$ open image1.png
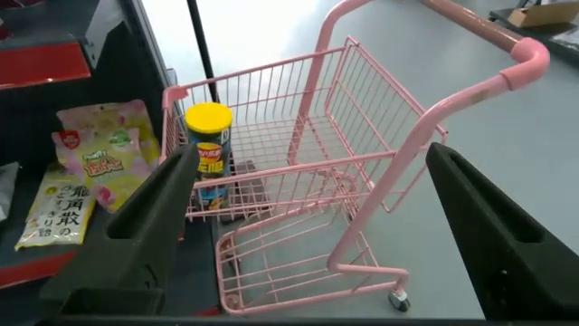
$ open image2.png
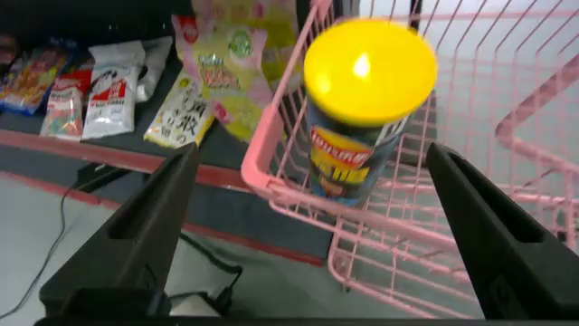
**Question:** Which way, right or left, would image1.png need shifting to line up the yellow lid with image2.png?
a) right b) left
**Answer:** a

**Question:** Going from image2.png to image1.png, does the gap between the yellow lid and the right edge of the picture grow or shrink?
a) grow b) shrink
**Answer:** a

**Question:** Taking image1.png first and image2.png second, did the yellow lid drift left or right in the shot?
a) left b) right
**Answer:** b

